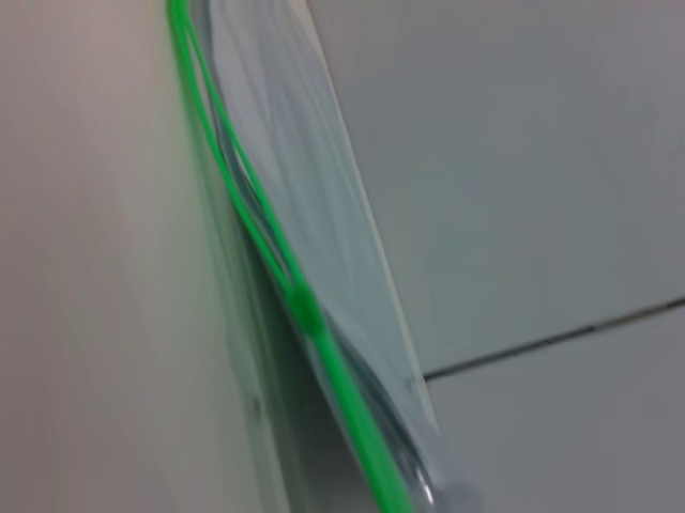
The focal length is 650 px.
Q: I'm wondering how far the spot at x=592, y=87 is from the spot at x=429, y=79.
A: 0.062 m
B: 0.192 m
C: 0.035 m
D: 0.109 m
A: D: 0.109 m
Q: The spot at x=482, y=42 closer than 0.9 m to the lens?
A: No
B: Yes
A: B: Yes
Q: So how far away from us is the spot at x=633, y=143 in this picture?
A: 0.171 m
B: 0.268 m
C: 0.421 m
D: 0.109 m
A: C: 0.421 m
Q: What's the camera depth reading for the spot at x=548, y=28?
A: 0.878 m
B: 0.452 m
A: B: 0.452 m
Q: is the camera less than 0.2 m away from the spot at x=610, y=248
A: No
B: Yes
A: A: No
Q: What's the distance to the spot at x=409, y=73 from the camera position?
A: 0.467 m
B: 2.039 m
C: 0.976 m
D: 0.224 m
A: A: 0.467 m
